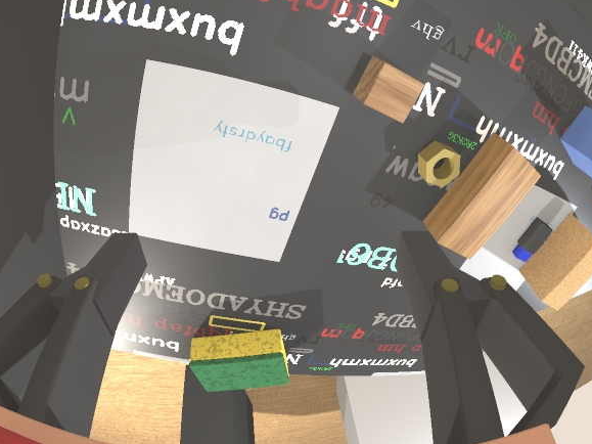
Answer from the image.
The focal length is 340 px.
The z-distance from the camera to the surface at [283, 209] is 9.0 in.
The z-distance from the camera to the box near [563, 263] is 10.2 in.
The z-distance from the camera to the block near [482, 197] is 8.2 in.
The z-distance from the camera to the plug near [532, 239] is 10.4 in.
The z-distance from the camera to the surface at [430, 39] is 6.6 in.
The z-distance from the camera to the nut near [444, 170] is 8.5 in.
